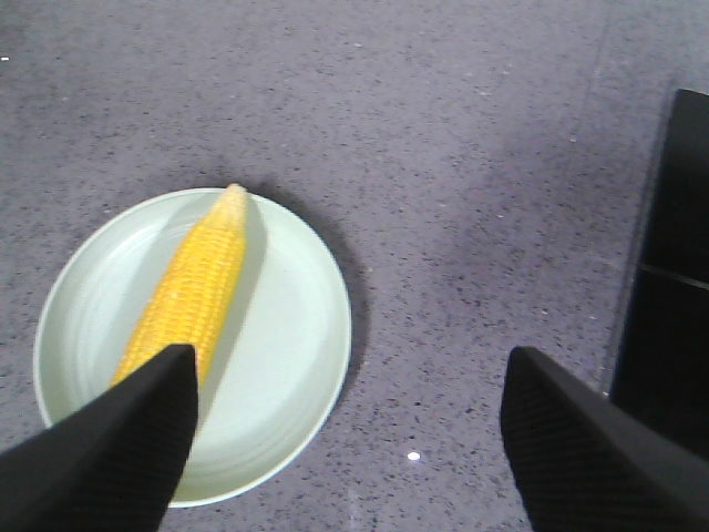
Going by depth from the camera, is pixel (240,184) the nearer one relative to pixel (581,372)? Answer yes or no. -> no
How far away from the viewer does the dark panel seen at (671,299) sit? -> approximately 36.4 cm
Tell me which of the green plate seen at (299,331) and pixel (558,489) is more distant from the lens. -> the green plate seen at (299,331)
Tell me by how much pixel (76,42) is farther from the camera than pixel (449,228). -> approximately 7.7 cm
Where along the depth axis is pixel (422,431), counting from the camera? -> approximately 33.3 cm
Please tell me the depth of pixel (320,438) as seen from the camera. -> approximately 33.6 cm
Tell me the distance between the green plate seen at (299,331) and the dark panel seen at (671,299). -> approximately 24.5 cm
